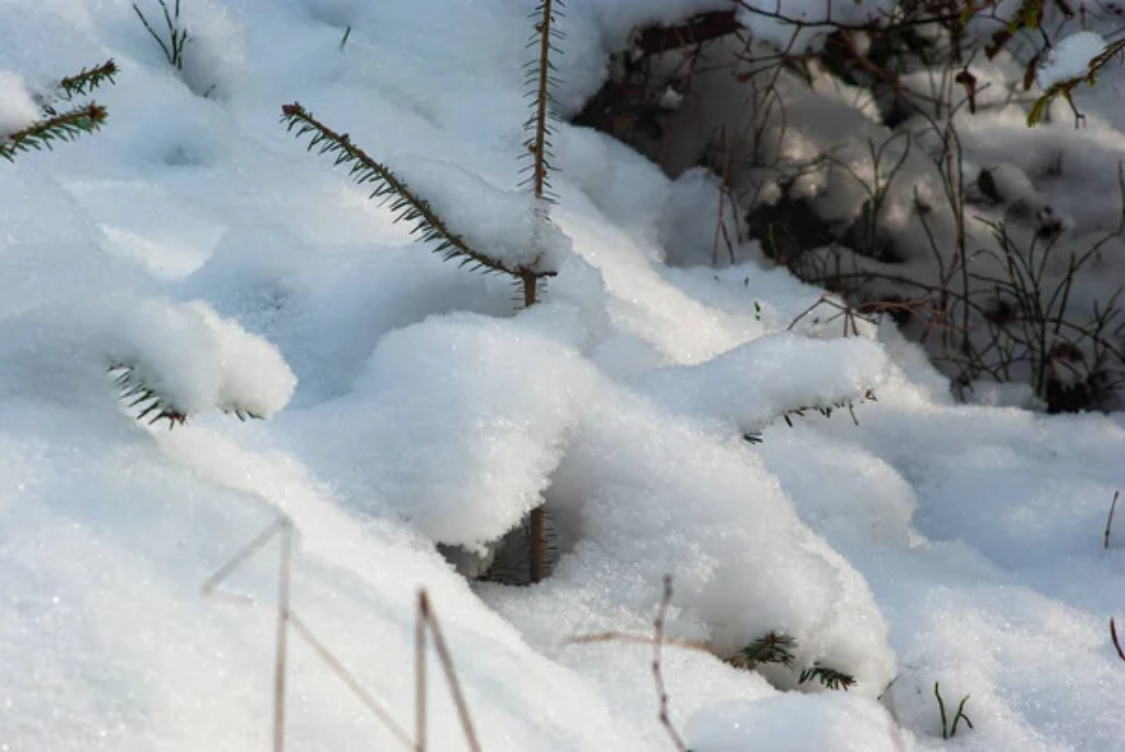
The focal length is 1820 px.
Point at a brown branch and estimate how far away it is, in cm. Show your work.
Position in the image: (689, 32)
Endpoints: (638, 45), (737, 21)
Apparent size = √((737 − 638)² + (45 − 21)²) = 102 px
Real size ≈ 9.3 cm
Depth = focal length × real size ÷ apparent size = 1820 × 9.3 ÷ 102 = 165.9 cm
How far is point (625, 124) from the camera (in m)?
1.656
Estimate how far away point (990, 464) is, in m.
1.325
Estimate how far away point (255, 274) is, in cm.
115.4
